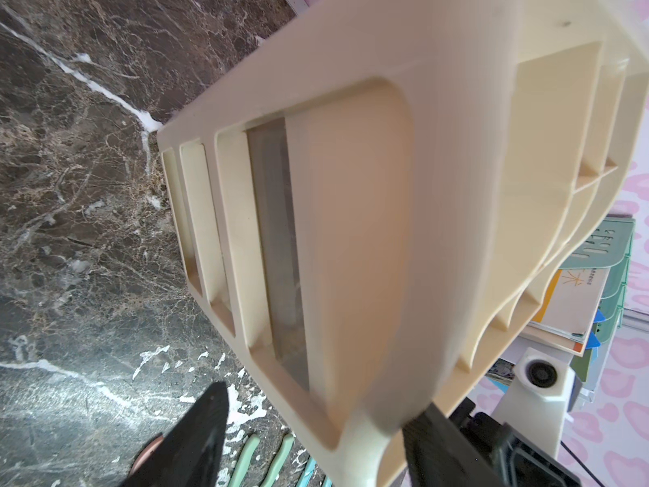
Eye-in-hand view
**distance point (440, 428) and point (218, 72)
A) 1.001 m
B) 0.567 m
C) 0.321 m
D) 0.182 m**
C

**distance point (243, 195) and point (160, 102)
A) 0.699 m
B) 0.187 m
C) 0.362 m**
B

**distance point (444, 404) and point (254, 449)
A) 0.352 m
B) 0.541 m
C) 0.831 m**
A

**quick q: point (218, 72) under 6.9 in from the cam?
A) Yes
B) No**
B

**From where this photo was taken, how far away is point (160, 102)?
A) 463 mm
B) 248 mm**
B

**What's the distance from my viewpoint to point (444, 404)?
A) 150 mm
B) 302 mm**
A

